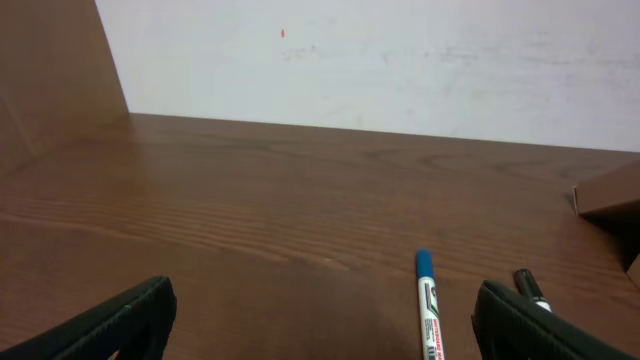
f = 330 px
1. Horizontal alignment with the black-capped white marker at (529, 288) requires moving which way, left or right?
Right.
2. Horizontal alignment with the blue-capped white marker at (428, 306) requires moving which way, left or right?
Right.
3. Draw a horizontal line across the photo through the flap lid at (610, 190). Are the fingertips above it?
No.
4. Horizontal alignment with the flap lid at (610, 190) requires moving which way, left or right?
Right.
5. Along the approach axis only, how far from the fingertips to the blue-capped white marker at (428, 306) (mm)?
125 mm.
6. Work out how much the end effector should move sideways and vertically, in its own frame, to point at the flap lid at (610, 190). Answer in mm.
Right: 324 mm / down: 97 mm.
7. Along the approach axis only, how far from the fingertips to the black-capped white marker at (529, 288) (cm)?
14.9 cm.
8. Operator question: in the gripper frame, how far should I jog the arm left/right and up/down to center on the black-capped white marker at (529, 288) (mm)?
Right: 188 mm / down: 144 mm.
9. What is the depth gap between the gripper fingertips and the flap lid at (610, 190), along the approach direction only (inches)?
9.8 in.
